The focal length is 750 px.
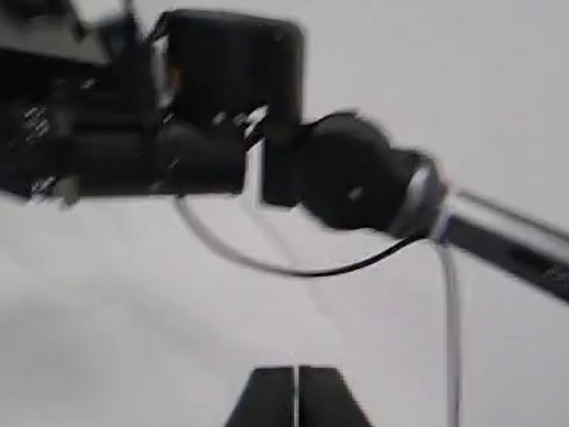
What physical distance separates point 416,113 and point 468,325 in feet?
0.811

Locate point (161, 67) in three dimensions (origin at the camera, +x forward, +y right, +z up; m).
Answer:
(0.392, -0.064, 0.076)

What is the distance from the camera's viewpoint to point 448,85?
82.6 centimetres

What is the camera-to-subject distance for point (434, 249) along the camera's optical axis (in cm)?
85.3

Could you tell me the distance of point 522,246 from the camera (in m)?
0.419

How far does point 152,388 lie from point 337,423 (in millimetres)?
565

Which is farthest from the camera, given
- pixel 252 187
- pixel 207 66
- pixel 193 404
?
pixel 252 187

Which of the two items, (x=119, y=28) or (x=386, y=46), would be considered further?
(x=386, y=46)

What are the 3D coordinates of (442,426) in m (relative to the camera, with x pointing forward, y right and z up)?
(0.876, 0.185, -0.249)

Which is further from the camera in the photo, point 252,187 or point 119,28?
point 252,187

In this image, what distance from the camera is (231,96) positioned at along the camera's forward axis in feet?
1.327

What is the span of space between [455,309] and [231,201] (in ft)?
1.015

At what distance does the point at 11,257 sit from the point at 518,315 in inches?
20.61

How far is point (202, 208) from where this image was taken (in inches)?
35.15

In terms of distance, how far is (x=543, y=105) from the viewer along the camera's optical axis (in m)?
0.781

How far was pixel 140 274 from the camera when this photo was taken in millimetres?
731

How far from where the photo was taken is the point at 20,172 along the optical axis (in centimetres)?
33.7

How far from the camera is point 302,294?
92.5cm

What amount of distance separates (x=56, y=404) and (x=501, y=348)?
493 mm

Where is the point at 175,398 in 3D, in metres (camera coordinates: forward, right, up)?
(0.644, -0.094, -0.160)

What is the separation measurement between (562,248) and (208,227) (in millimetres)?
514

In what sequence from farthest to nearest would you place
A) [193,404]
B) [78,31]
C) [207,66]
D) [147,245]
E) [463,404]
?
[463,404]
[147,245]
[193,404]
[207,66]
[78,31]

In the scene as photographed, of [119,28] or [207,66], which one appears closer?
[119,28]
